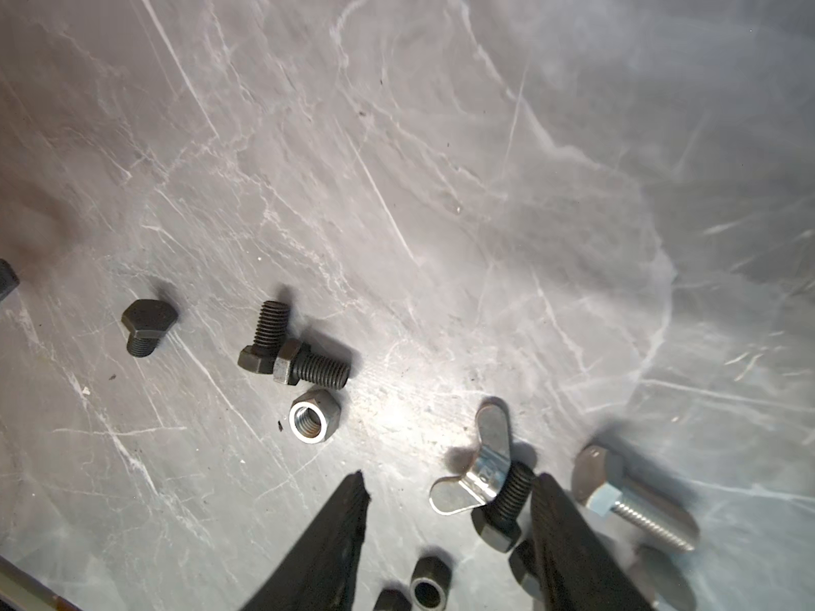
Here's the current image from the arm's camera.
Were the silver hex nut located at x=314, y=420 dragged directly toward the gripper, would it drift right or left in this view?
right
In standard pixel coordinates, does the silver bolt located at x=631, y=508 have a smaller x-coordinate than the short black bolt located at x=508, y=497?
no
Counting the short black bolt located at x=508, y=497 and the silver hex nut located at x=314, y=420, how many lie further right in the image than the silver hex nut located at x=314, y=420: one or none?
one
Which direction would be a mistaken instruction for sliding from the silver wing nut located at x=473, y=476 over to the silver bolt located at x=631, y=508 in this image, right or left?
left
